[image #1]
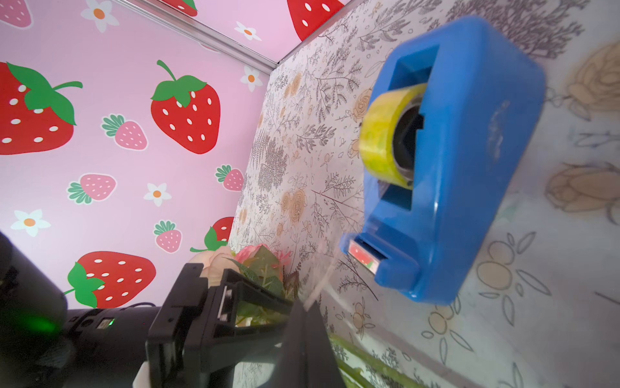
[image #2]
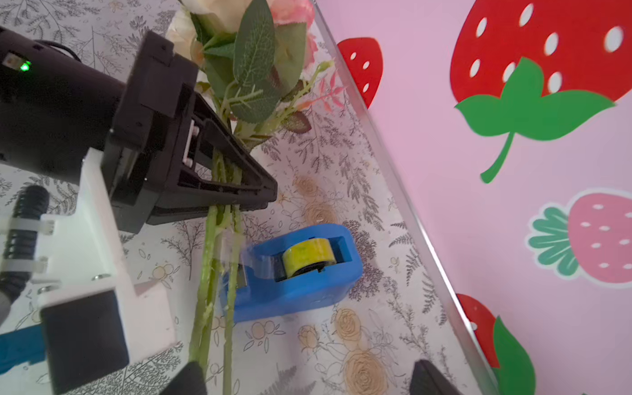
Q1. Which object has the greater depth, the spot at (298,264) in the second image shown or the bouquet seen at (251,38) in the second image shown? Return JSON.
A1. {"answer": "spot at (298,264) in the second image shown"}

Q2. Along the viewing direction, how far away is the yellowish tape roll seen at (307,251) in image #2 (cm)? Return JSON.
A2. {"answer_cm": 23.8}

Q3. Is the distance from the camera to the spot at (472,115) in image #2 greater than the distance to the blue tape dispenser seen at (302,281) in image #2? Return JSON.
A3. {"answer": true}

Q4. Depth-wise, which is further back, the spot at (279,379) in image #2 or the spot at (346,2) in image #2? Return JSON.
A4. {"answer": "spot at (346,2) in image #2"}

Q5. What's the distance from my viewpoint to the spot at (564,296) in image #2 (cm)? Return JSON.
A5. {"answer_cm": 25.8}

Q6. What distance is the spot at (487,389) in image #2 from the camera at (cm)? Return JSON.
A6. {"answer_cm": 29.1}

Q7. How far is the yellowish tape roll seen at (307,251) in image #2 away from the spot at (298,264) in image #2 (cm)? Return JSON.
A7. {"answer_cm": 1.1}

